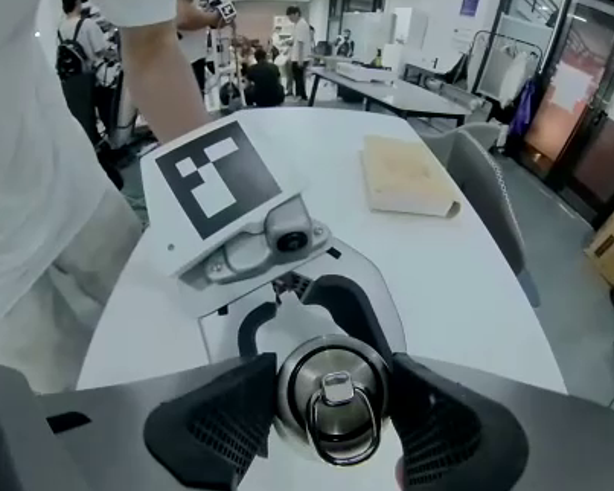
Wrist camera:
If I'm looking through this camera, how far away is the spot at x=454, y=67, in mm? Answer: 2710 millimetres
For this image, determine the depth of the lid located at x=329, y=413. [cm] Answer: 9.1 centimetres
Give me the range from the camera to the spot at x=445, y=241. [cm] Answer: 34.5 centimetres
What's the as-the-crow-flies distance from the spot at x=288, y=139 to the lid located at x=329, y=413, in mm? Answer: 583 millimetres
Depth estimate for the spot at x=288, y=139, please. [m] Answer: 0.556 metres
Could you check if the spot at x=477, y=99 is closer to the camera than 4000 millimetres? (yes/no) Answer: yes
